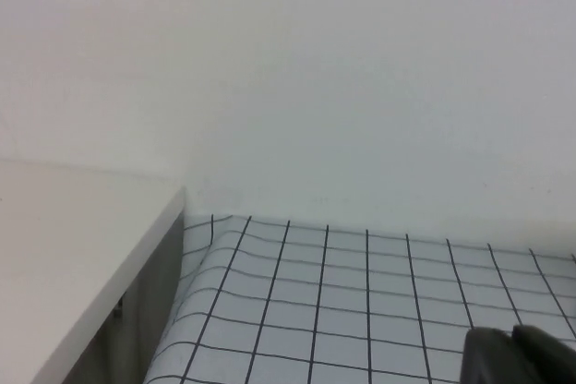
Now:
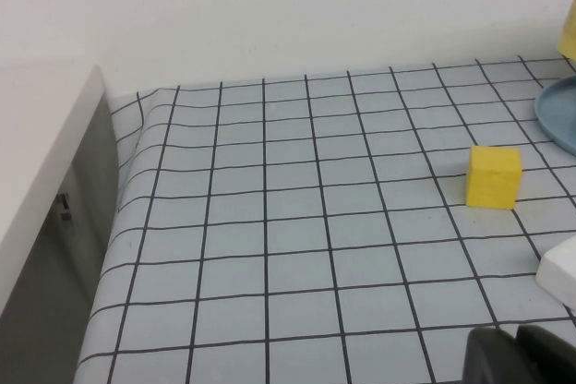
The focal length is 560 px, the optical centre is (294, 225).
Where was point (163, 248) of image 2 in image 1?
[210, 367]
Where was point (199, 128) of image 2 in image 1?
[262, 259]
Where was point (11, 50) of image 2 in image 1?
[114, 158]
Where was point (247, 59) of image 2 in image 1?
[317, 206]
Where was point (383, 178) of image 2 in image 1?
[430, 344]
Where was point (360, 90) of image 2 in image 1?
[416, 255]
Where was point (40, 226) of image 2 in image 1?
[102, 321]
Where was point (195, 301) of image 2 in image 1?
out of view
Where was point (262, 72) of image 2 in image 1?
[328, 219]
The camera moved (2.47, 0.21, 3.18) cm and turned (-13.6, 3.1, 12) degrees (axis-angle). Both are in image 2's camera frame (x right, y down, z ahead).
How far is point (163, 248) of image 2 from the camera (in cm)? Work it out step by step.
In image 1: (210, 367)
Lens distortion: small
With the camera's turn undone = (210, 367) rotated by (13.6, -3.1, -12) degrees = (199, 250)
Parallax in x = 199 - 163 = 36 px
Pixels from centre = 199 - 294 = -95 px
Depth = (focal length · move right - pixels from centre · move ahead) / parallax = (560 · 2.47 - (-95) · 3.18) / 36 = (1383.2 - (-302.1)) / 36 = 1685.3 / 36 = 46.8 cm
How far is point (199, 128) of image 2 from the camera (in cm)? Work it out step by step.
In image 1: (262, 259)
Lens distortion: small
With the camera's turn undone = (262, 259) rotated by (13.6, -3.1, -12) degrees = (225, 135)
Parallax in x = 225 - 199 = 26 px
Pixels from centre = 225 - 294 = -69 px
Depth = (focal length · move right - pixels from centre · move ahead) / parallax = (560 · 2.47 - (-69) · 3.18) / 26 = (1383.2 - (-219.42)) / 26 = 1602.62 / 26 = 61.6 cm
